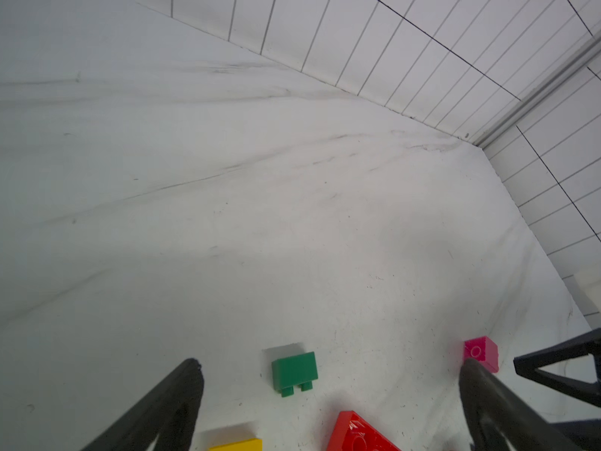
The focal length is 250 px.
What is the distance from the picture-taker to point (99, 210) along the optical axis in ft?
0.69

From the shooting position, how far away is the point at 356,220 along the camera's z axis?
1.061ft

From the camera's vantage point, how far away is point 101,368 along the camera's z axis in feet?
0.55

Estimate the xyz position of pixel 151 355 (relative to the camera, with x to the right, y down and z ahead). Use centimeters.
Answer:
(-9.7, 8.0, 17.8)

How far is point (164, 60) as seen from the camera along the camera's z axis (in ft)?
1.04

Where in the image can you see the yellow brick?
[236,448]

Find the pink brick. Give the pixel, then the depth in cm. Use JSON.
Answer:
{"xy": [481, 350], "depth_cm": 27.1}

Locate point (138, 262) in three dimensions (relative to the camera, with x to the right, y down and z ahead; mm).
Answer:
(-119, 26, 202)

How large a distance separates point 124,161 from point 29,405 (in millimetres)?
165

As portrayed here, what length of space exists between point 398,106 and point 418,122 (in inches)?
2.37

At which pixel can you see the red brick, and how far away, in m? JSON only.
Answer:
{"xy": [361, 431], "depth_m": 0.184}

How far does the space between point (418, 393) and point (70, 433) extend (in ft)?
0.86

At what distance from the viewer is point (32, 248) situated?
7.22 inches

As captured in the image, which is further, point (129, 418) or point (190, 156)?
point (190, 156)

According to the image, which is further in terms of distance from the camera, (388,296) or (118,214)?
(388,296)

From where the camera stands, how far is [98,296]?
0.18 m

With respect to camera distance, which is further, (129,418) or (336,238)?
(336,238)

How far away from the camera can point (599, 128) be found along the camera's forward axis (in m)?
0.49

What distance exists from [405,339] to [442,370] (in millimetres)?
54

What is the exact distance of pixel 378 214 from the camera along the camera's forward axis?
0.35 metres
